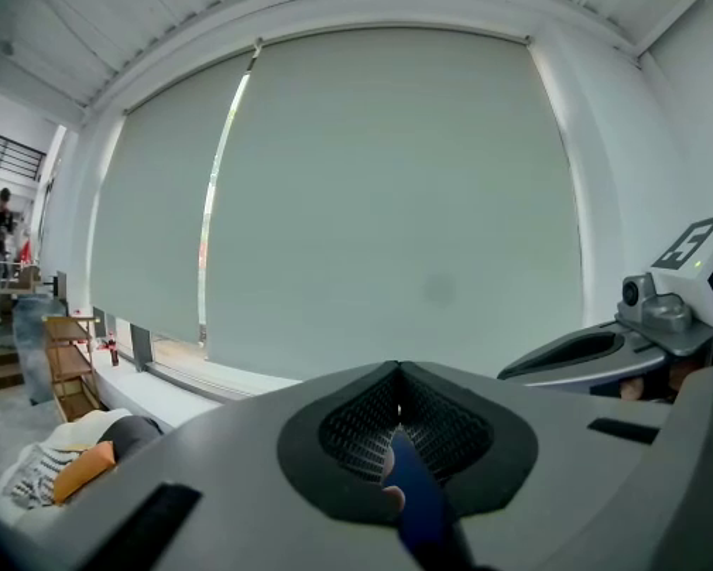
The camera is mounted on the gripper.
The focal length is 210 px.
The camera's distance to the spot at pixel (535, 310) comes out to 66.2 cm.
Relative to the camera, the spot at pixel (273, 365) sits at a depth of 86.7 cm.
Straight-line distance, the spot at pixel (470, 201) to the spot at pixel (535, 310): 51.1 cm.
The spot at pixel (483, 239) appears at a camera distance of 68.9 cm.
